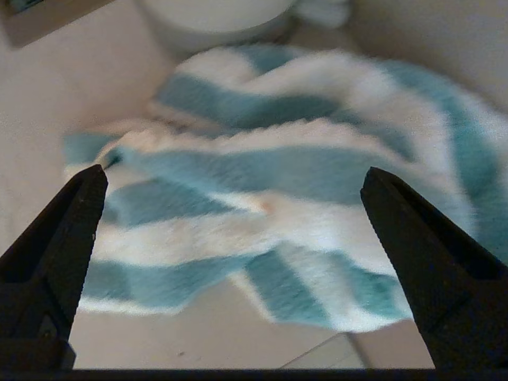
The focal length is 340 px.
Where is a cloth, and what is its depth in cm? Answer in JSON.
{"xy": [272, 174], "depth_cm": 19.8}
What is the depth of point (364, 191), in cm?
11.8
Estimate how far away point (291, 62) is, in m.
0.228
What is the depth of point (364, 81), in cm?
20.3
